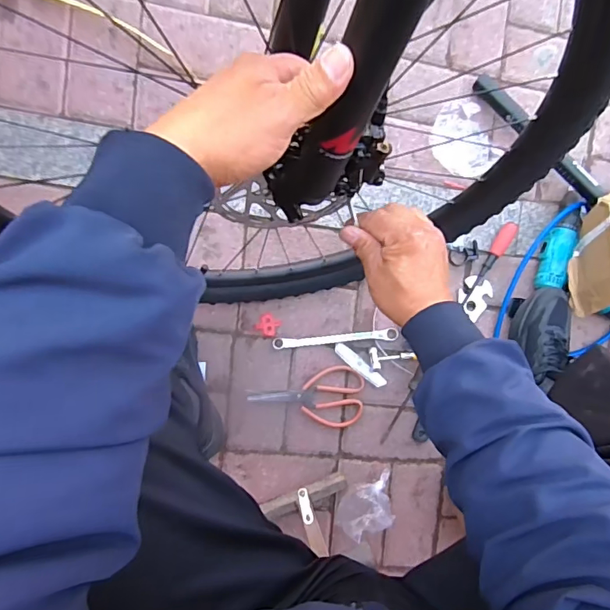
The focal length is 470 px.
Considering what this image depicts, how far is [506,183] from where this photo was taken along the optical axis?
1.971 feet

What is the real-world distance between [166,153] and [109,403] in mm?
145

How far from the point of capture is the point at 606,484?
29.5 centimetres

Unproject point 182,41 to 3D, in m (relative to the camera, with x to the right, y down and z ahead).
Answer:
(-0.181, -0.398, 0.808)

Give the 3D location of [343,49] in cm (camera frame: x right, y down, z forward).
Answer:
(2.6, -15.4, 30.8)

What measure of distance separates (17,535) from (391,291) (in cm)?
32.5

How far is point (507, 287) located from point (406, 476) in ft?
1.29

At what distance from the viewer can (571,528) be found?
283 millimetres

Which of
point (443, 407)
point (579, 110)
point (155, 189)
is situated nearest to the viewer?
point (155, 189)

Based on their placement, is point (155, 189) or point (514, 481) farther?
point (514, 481)

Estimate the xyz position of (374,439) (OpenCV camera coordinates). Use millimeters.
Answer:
(128, 248, 811)

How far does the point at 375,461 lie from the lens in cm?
80.5

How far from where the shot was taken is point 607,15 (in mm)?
380

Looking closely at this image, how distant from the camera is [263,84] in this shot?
308 millimetres

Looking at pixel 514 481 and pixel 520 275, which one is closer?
pixel 514 481

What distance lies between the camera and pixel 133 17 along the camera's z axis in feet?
2.73

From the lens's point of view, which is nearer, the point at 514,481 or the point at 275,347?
the point at 514,481

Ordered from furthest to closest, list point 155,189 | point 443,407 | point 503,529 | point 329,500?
1. point 329,500
2. point 443,407
3. point 503,529
4. point 155,189

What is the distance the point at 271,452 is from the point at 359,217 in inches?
19.36

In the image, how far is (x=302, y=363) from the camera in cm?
81.6

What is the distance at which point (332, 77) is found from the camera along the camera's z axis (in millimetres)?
314

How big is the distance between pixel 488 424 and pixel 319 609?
18.8cm

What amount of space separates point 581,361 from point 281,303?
47.8cm
